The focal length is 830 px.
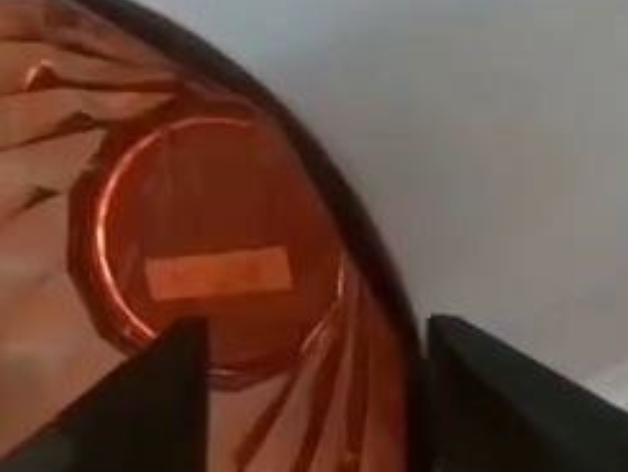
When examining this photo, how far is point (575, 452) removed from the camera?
0.071 meters

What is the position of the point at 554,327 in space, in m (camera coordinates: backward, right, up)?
(-0.191, 0.053, -0.020)

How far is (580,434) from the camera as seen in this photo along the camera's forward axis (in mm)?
74

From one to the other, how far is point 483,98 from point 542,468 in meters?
0.121

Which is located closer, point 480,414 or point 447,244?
point 480,414

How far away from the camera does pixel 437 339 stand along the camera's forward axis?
3.95 inches

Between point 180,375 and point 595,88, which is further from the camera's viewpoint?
point 595,88

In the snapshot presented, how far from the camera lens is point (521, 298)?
191 mm

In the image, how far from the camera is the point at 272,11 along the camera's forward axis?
186 millimetres

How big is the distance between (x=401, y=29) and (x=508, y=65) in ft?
0.080

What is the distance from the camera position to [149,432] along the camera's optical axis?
73mm

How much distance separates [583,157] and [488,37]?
3.3 centimetres

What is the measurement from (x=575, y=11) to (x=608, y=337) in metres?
0.071

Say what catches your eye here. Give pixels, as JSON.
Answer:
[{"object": "cup", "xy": [3, 347]}]

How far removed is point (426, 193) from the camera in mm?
189

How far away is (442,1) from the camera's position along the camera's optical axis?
18.1 centimetres

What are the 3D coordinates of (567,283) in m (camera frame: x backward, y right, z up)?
(-0.189, 0.056, -0.010)
